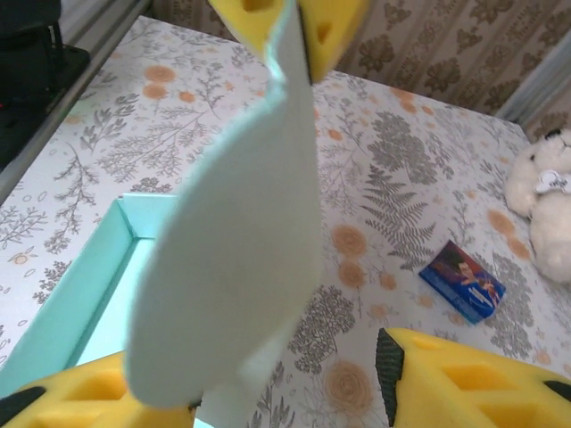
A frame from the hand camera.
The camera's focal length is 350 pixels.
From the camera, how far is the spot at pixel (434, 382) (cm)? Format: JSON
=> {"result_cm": 6.3}
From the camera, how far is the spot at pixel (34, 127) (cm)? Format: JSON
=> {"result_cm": 34.5}
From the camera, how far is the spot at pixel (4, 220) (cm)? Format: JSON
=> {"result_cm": 28.6}
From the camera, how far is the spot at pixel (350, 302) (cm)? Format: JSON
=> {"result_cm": 32.9}
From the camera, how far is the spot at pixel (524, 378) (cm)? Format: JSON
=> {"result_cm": 6.3}
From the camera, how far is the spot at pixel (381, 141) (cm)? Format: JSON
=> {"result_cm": 50.4}
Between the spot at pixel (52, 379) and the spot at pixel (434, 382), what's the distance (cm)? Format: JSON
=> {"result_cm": 7.2}
